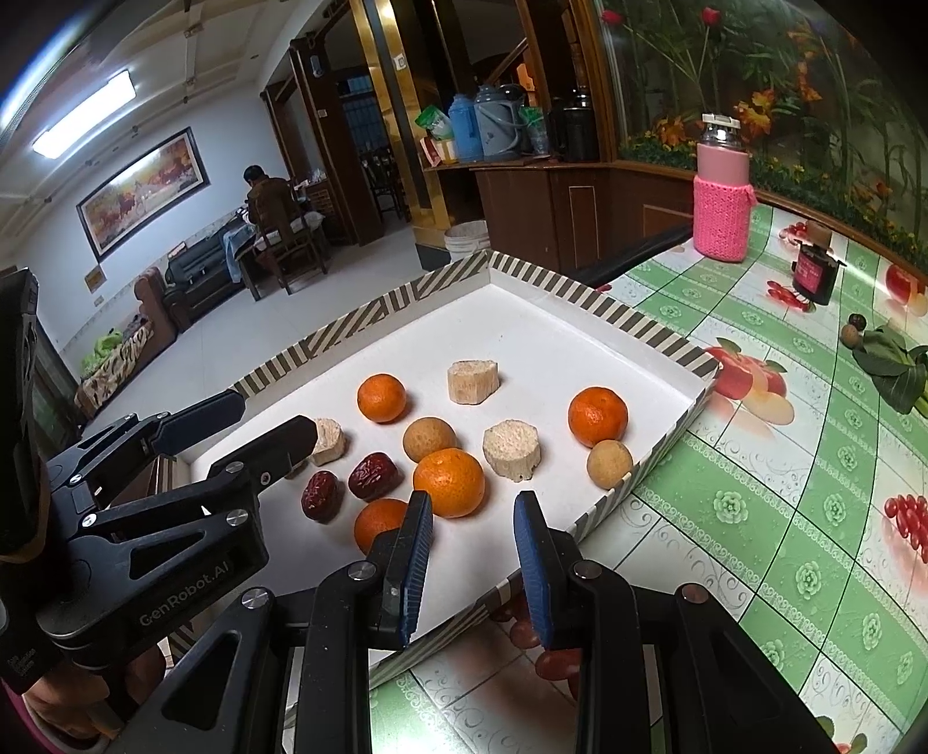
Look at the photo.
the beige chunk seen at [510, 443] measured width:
3cm
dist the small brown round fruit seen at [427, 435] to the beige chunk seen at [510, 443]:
4cm
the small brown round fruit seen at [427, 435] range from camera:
18cm
